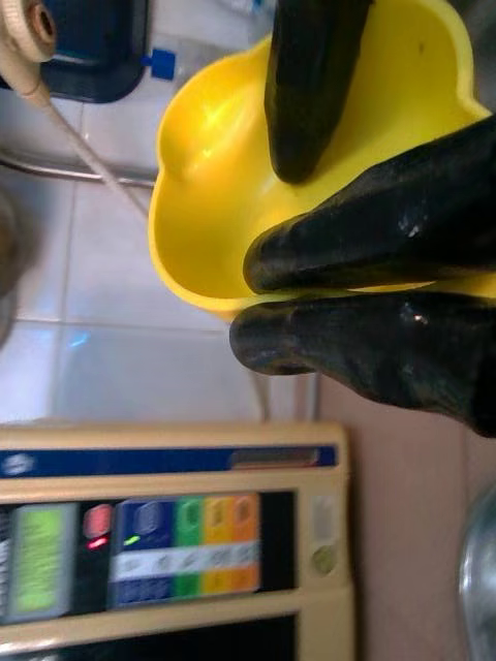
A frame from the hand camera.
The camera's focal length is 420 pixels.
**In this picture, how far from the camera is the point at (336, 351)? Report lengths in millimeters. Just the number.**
64

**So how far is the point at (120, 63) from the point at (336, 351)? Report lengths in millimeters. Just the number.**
525

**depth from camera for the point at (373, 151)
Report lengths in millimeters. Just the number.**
147

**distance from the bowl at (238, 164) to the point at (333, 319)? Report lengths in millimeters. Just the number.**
125

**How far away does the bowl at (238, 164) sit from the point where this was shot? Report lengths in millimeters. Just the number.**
170

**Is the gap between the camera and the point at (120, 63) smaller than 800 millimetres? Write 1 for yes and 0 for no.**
1

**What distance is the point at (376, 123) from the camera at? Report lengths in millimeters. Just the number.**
146

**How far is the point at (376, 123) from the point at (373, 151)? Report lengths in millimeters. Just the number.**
10

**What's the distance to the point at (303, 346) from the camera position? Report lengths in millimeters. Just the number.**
72

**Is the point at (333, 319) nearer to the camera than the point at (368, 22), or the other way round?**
point at (333, 319)

